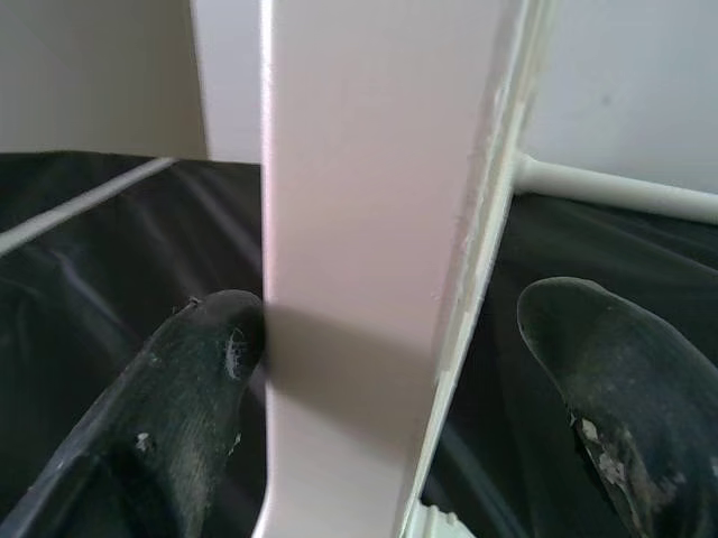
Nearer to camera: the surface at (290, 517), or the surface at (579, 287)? the surface at (579, 287)
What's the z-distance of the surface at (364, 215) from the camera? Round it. about 7 cm
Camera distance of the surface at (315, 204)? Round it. about 7 cm
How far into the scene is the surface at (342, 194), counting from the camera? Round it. about 7 cm
